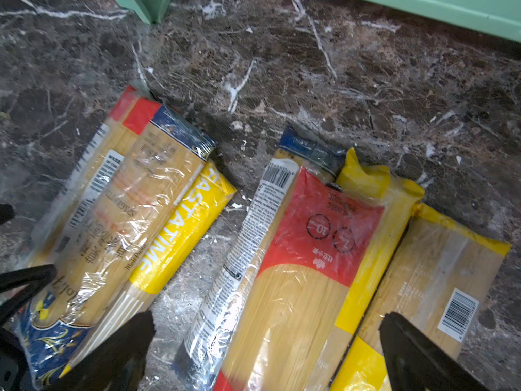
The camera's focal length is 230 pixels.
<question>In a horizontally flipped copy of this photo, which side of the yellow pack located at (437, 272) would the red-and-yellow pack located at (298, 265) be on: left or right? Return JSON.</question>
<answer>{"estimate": "right"}</answer>
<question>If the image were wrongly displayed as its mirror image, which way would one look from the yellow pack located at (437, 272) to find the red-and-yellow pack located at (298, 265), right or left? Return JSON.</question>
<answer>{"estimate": "right"}</answer>
